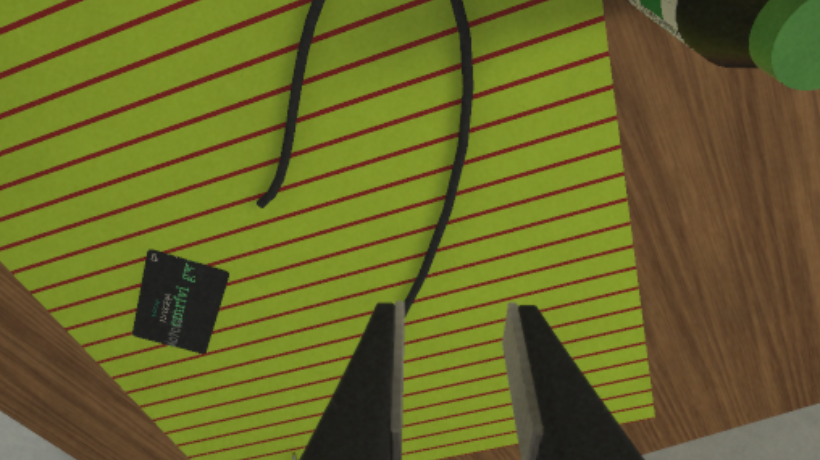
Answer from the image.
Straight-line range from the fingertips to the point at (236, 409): 38.2 cm.
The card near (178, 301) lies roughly 30.9 cm from the fingertips.
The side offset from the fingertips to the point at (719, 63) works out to 9.9 cm to the right.
